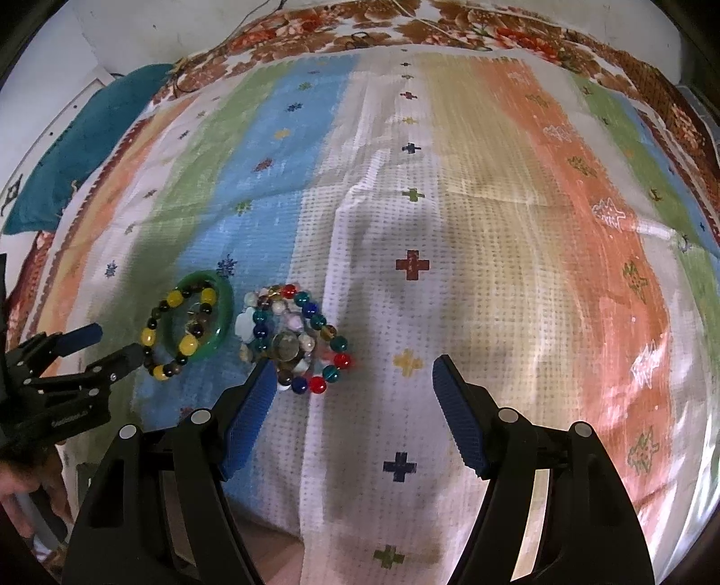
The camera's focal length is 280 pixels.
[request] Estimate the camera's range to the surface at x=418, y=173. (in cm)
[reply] 19.6
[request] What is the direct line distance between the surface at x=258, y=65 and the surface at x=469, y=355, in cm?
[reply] 63.7
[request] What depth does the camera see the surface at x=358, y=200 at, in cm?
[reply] 19.2
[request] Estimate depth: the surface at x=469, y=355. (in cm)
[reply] 14.1
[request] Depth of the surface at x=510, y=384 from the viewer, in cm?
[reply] 13.1
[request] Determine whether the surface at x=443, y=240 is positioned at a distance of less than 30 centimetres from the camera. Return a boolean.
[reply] True
